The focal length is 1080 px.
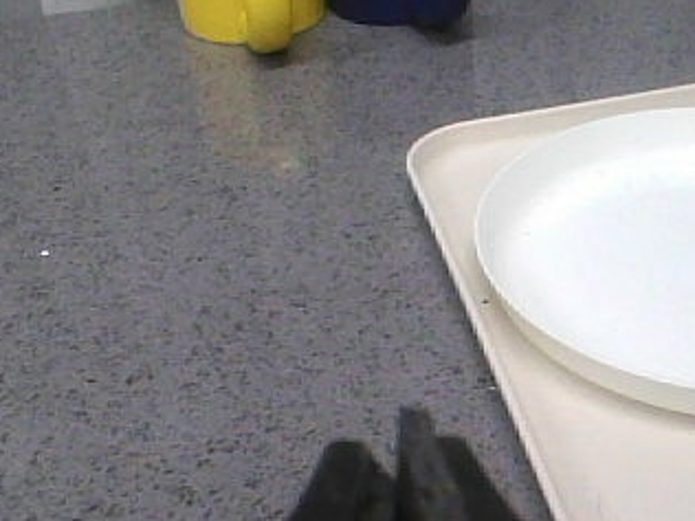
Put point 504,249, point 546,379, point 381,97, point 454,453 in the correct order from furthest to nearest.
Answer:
point 381,97 → point 504,249 → point 546,379 → point 454,453

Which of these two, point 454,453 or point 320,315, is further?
point 320,315

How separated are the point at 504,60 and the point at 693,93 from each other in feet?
0.360

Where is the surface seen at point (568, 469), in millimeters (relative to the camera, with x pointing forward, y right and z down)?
(328, 68, 64)

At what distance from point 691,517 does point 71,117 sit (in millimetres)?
380

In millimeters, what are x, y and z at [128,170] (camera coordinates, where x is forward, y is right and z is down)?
(511, -102, -42)

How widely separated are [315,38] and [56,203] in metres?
0.202

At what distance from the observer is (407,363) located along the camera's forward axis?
0.377 metres

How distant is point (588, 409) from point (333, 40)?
0.333m

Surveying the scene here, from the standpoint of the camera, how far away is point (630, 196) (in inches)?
17.60

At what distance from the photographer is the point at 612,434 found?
338mm

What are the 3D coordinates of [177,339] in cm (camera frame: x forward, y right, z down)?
(40.0, -6.3, 2.9)

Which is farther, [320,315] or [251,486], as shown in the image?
[320,315]

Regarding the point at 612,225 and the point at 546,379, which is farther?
the point at 612,225

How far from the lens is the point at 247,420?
36.0 centimetres

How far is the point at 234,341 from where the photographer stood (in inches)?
15.59

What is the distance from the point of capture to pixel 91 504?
0.336 m

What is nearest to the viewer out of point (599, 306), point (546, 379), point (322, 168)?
point (546, 379)

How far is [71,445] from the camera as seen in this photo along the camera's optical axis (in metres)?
0.359

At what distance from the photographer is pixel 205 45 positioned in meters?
0.627

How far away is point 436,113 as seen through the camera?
53.3cm

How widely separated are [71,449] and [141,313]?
7.2 cm

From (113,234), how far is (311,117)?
0.415ft
